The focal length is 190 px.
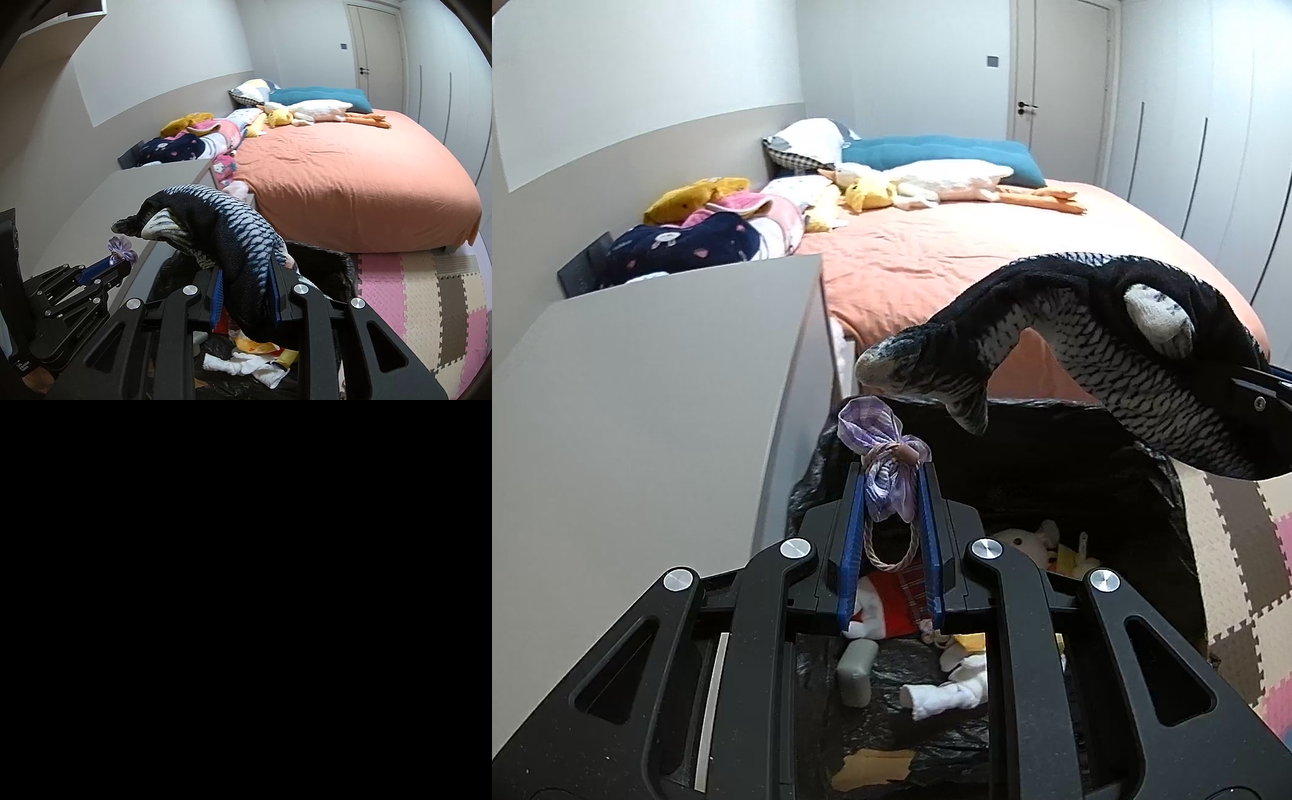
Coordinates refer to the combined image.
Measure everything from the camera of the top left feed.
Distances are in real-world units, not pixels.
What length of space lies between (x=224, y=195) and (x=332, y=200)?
756mm

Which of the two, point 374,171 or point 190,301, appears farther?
point 374,171

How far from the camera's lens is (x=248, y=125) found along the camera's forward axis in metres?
1.346

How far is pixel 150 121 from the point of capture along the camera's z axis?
2.604ft

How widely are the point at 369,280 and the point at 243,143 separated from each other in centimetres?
113.2

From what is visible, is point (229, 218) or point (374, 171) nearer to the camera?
point (229, 218)

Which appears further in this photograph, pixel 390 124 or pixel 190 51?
pixel 390 124

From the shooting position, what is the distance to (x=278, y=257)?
0.101 m

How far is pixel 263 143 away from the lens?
1.161 m

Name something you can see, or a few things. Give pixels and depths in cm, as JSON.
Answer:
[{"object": "plush fish", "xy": [222, 216], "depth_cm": 10.5}]

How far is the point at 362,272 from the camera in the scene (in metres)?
0.830

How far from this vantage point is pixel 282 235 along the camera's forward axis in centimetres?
93.7

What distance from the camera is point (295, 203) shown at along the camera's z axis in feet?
2.700

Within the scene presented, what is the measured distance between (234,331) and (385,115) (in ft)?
5.675

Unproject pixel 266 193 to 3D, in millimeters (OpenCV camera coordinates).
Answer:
(91, -58, 847)

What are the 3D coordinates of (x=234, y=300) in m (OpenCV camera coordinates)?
(-0.006, 0.051, 0.093)

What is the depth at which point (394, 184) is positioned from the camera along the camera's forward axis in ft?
2.209

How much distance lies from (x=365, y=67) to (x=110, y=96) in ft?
9.948
